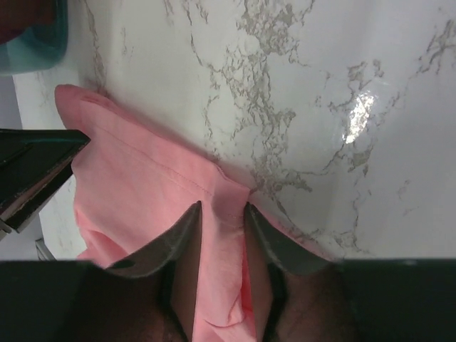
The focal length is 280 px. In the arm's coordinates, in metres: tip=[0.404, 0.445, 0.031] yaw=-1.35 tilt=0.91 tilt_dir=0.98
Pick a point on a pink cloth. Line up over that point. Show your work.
Pink cloth: pixel (138, 179)
Where the gripper would land: (229, 207)
Gap right in the picture: about -0.082 m
Gap up in the picture: about 0.001 m
Picture right, in the arm's axes = (cos(yaw), sin(yaw)) = (cos(-1.35), sin(-1.35)) = (0.219, -0.976)
Picture up, in the arm's axes = (-sin(yaw), cos(yaw)) = (0.976, 0.219)
Move = gap right * picture right + gap up * picture up = -0.082 * (0.219, -0.976) + 0.001 * (0.976, 0.219) = (-0.017, 0.080) m
New position = tip + move = (0.404, 0.445) + (-0.017, 0.080) = (0.387, 0.525) m
Length of the move = sqrt((-0.017)^2 + 0.080^2) = 0.082 m
Lined up before moving (within 0.02 m)? 0.082 >= 0.02, so no
